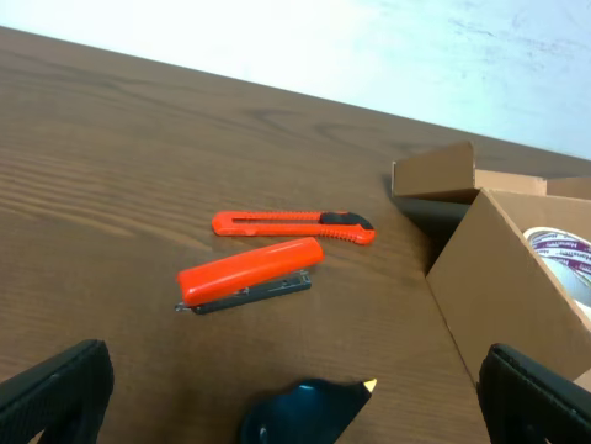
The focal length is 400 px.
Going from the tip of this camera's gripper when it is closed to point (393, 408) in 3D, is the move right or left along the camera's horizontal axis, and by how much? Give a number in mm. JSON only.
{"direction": "right", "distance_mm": 64}

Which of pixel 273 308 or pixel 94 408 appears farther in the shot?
pixel 273 308

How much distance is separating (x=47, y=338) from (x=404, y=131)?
49.8cm

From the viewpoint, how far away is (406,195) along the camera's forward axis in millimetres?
384

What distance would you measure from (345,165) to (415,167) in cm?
10.6

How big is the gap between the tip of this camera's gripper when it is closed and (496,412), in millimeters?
47

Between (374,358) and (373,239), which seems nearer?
(374,358)

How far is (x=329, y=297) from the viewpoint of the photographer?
31.0 cm

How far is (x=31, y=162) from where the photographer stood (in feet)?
1.15

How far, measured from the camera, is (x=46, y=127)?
0.40 meters

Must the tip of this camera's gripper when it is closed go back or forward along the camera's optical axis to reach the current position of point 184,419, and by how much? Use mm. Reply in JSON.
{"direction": "forward", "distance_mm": 126}

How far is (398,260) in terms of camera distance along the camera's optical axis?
1.186 ft

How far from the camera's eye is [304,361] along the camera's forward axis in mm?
264

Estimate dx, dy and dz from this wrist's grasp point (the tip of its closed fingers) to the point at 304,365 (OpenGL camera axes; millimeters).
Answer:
(7, -60, -167)

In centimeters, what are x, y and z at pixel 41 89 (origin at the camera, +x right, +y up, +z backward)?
(-28.7, 14.9, -44.6)

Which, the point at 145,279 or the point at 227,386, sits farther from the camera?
the point at 145,279

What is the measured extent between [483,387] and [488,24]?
56.9 centimetres

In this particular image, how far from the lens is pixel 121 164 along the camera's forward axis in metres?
0.38

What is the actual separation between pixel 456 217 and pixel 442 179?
0.12 meters

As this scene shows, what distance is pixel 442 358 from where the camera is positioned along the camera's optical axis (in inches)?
11.45

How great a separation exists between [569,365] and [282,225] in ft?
0.73

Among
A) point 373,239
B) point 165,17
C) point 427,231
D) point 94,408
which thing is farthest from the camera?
point 165,17

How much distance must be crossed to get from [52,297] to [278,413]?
0.541 feet

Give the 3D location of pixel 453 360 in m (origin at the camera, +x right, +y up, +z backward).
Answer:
(0.116, -0.102, -0.292)

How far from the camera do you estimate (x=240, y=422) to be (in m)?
0.23

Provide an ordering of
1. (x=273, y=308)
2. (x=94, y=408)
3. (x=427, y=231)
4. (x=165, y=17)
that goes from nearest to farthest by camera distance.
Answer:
(x=94, y=408) → (x=273, y=308) → (x=427, y=231) → (x=165, y=17)

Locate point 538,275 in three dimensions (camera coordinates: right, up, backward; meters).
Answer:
(0.143, -0.032, -0.234)
